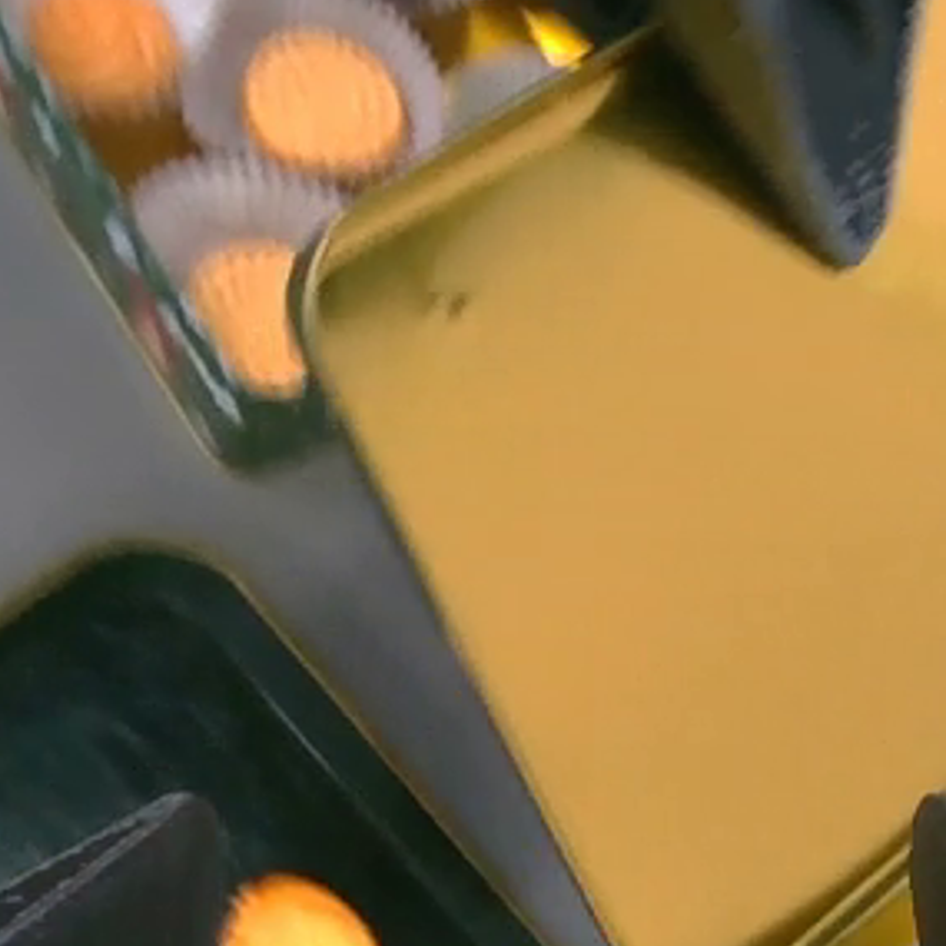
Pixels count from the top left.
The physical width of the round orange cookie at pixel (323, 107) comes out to 5cm.
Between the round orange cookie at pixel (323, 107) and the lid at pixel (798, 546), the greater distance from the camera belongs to the round orange cookie.
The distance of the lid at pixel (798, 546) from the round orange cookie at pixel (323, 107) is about 21cm.
